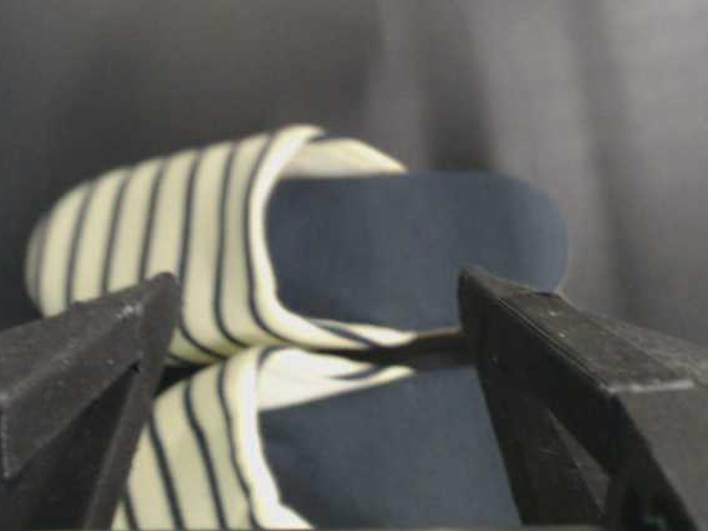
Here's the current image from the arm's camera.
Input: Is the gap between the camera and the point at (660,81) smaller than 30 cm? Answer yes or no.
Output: no
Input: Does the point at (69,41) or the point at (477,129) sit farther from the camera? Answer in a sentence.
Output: The point at (69,41) is deeper.
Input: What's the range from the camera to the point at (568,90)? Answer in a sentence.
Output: I'd say 41.3 cm.
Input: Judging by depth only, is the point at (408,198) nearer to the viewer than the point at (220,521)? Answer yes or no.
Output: no
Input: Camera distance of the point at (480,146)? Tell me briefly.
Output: 40.8 cm, roughly.
